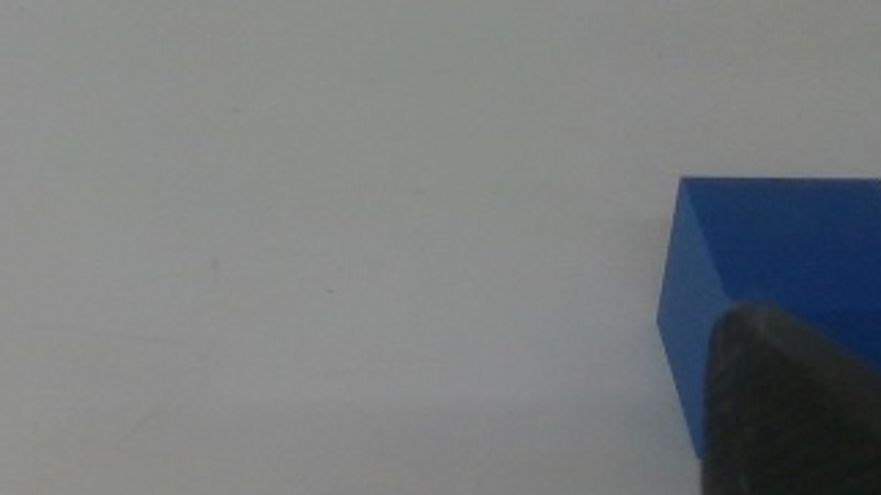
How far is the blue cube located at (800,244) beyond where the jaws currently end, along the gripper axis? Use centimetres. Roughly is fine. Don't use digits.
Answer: Seventeen centimetres.
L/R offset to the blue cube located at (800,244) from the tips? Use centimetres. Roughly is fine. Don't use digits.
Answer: Twelve centimetres to the right.
